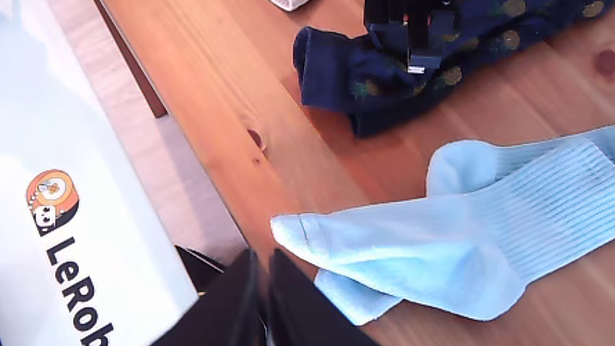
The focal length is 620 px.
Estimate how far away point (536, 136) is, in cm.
44.3
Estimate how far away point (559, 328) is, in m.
0.383
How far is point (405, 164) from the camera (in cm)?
44.6
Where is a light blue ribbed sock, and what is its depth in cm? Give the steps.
Pixel: (423, 245)
Edge pixels: (438, 150), (505, 310)
Size in pixels = √((505 − 438)² + (310 − 150)²) = 173 px
True size ≈ 10.5 cm
Depth = focal length × true size ÷ size in pixels = 620 × 10.5 ÷ 173 = 37.6 cm
